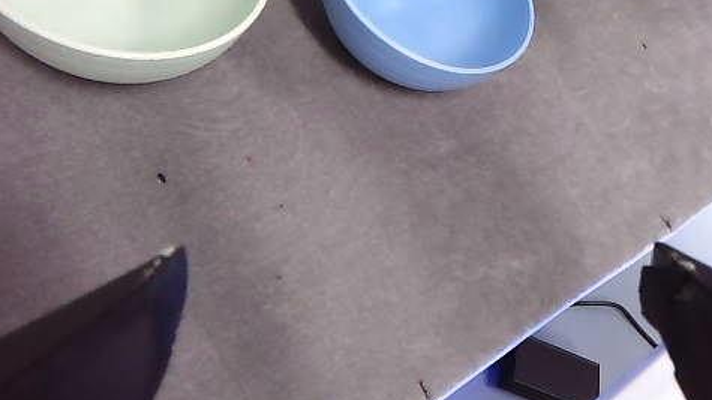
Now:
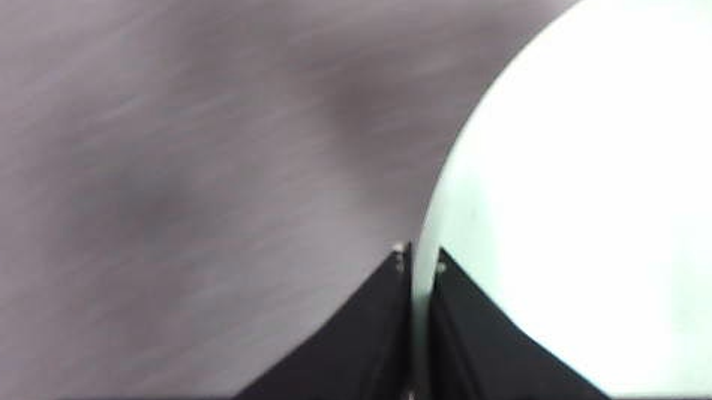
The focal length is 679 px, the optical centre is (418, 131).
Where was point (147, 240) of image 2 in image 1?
out of view
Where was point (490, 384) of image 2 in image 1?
on the gripper
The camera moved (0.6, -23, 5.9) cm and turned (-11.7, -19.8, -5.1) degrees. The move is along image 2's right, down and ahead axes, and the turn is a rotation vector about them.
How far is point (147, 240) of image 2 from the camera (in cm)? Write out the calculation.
Match in image 1: out of view, so can't triangulate
Estimated depth ~ 30.2 cm
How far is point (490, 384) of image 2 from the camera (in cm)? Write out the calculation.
Match in image 1: it moves with the camera, so can't triangulate
Estimated depth ~ 8.2 cm
